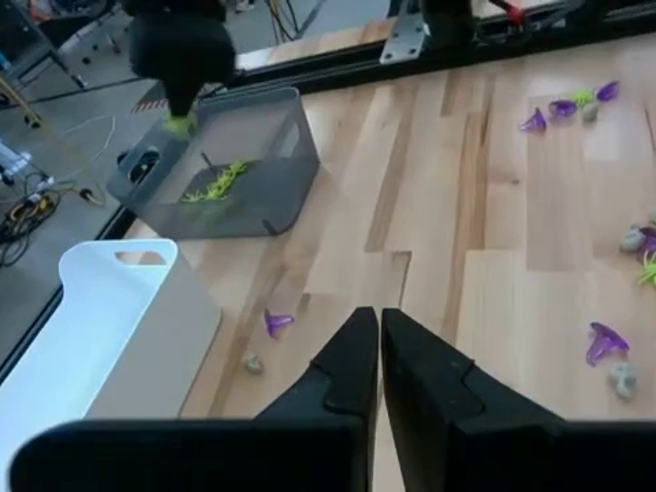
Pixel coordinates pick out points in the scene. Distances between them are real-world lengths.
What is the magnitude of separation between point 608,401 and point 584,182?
0.584 ft

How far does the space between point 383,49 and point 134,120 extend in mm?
2938

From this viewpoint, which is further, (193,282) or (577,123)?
(577,123)

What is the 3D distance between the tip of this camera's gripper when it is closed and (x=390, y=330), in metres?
0.019

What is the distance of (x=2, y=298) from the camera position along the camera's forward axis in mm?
2190

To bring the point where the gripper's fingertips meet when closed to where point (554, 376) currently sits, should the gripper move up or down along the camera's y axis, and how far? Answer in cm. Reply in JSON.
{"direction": "down", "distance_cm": 5.8}

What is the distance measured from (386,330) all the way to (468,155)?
0.359 metres

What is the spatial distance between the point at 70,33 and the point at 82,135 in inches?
73.32

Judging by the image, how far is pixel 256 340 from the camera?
35.9cm

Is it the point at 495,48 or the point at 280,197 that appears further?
the point at 495,48

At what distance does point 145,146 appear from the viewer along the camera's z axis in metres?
0.506

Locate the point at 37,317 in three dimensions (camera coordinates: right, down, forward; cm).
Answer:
(-29.7, 7.4, 45.6)

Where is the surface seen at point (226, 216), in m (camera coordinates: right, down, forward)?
(-0.098, -0.028, 0.432)

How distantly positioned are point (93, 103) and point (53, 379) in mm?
3874

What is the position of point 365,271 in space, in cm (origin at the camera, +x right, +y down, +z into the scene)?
(3.1, 2.1, 36.7)

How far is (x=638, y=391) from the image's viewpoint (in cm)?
23.8

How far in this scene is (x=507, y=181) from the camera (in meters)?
0.375

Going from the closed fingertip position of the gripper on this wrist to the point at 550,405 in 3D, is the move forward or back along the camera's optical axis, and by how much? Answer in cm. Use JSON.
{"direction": "forward", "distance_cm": 14.2}

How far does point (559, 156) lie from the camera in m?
0.372

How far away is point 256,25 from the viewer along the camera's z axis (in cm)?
344.9

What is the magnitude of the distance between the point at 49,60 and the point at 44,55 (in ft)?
1.531

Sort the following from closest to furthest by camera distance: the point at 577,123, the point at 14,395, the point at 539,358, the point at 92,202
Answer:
the point at 539,358
the point at 14,395
the point at 577,123
the point at 92,202

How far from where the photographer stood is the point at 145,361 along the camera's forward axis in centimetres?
30.6

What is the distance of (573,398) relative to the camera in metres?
0.248

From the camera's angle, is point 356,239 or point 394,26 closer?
point 356,239

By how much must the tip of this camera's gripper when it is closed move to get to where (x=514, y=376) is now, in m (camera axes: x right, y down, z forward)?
(0.102, 0.060, 0.159)

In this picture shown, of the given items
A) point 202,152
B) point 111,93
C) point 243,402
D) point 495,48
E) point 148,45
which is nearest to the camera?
point 148,45
